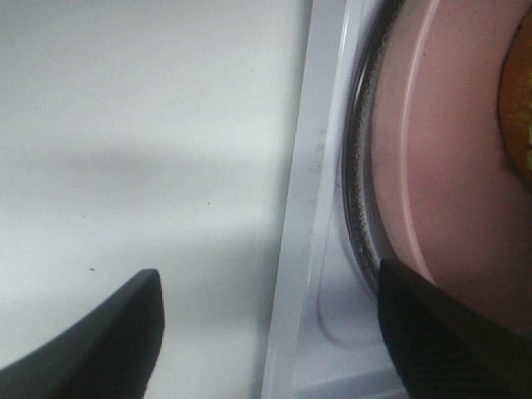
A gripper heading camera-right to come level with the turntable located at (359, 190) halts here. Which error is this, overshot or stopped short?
Stopped short.
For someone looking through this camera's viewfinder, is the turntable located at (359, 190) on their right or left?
Right.
